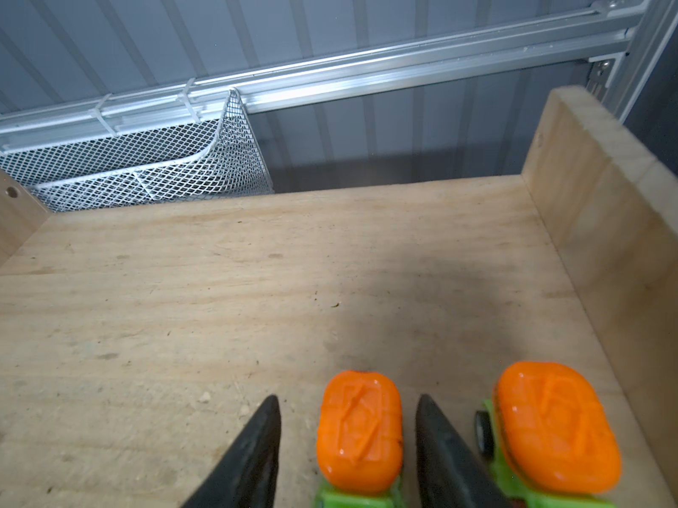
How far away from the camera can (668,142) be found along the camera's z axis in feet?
0.818

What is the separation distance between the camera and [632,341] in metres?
0.099

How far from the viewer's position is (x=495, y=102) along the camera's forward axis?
31.5 cm

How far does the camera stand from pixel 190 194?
252 millimetres

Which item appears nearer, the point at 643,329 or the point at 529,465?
the point at 529,465

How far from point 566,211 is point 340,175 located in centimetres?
29.1

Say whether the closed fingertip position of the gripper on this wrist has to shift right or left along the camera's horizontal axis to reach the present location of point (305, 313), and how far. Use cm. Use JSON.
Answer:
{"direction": "left", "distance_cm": 1.9}

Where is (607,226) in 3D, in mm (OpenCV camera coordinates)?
(105, -10, 108)

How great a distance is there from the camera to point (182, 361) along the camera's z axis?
0.477ft

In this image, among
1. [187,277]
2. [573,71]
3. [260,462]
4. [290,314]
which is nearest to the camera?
[260,462]

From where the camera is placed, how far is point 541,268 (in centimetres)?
13.9

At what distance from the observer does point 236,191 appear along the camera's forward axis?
0.273m

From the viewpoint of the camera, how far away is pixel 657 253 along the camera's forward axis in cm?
8.7

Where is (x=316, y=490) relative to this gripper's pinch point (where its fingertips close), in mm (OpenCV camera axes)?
(-10, 31, 9)

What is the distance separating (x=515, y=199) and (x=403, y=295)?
9.2 cm

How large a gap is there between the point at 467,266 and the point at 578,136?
7.2cm

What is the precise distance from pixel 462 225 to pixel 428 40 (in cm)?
21.0

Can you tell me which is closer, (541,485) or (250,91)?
(541,485)

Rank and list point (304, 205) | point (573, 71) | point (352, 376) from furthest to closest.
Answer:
point (573, 71) → point (304, 205) → point (352, 376)

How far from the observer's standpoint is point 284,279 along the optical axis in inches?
6.46

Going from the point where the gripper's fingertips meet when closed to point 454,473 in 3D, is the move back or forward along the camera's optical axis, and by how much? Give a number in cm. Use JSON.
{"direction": "back", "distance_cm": 2.9}

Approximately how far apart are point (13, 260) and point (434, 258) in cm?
30.2

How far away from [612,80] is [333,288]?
347 millimetres

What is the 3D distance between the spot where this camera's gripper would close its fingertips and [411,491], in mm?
37

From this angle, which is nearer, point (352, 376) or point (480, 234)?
point (352, 376)

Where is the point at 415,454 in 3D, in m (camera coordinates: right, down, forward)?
(0.028, 0.068, 0.105)

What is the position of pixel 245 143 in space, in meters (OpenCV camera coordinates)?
(-0.096, -0.107, 0.294)
